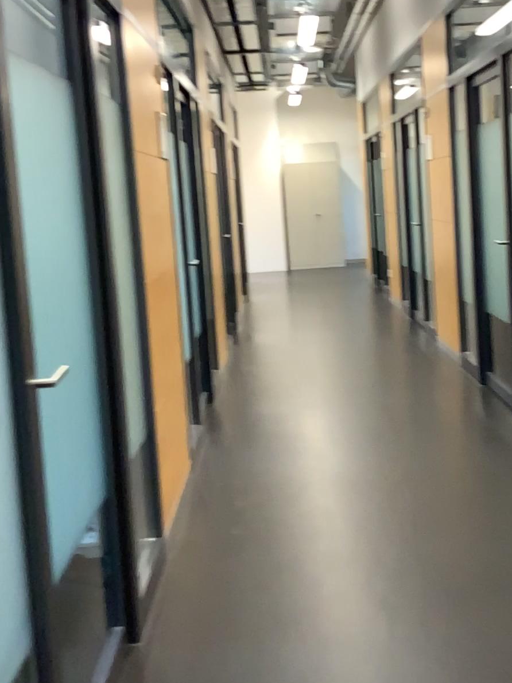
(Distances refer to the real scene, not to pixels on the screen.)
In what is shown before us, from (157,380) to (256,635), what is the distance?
3.93 feet

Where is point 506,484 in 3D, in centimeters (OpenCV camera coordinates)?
(112, 64, 410)

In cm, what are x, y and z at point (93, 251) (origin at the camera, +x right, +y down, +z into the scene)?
(-47, -26, 268)

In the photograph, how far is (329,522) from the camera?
3821mm

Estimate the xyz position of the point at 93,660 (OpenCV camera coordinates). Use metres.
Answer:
(-0.46, 0.91, 2.76)

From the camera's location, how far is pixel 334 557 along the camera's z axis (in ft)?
11.4

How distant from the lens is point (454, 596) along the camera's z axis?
3065 mm

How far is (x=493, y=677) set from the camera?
8.41 feet

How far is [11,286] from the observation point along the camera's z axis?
6.14 ft

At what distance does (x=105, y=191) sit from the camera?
3006mm

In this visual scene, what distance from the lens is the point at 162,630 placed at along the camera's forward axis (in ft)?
9.87

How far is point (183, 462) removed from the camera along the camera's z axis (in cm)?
434

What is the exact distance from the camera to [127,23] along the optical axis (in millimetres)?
3435
